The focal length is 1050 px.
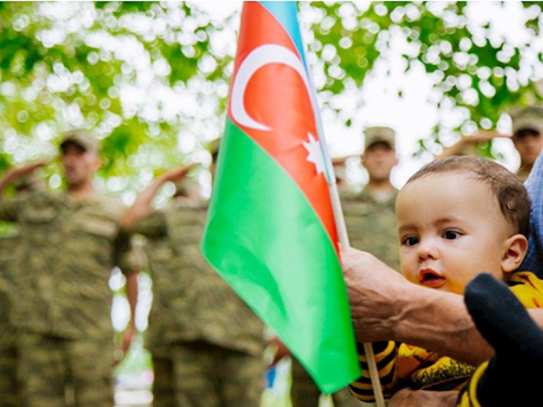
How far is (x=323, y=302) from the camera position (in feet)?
6.90

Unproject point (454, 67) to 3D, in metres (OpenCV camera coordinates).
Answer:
(1.31, -0.98, 7.53)

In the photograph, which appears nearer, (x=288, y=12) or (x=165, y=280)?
(x=288, y=12)

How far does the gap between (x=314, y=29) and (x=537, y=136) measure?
3.29 metres

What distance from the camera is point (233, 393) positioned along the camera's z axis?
290 inches

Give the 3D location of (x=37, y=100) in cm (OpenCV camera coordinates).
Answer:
(-275, -121, 1241)

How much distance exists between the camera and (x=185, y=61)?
28.9ft

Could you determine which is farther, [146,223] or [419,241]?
[146,223]

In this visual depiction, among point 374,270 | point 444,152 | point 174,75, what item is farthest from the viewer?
point 174,75

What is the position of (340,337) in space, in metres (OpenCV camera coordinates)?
(0.14, 0.26, 2.07)

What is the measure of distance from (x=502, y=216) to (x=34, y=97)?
10955 mm

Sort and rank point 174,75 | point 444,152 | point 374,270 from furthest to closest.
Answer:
point 174,75, point 444,152, point 374,270

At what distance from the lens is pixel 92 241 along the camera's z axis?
7.53 meters

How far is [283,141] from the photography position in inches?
90.5

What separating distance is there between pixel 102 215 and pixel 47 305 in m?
0.76

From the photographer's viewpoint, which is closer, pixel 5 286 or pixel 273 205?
pixel 273 205

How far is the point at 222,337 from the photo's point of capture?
7.42 meters

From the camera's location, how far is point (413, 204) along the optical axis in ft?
7.12

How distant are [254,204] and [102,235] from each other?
5.46 metres

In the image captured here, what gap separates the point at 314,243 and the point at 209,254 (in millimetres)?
228

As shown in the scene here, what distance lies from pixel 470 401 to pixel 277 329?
43 centimetres

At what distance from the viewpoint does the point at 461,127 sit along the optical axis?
318 inches

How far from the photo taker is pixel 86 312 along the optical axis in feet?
24.9
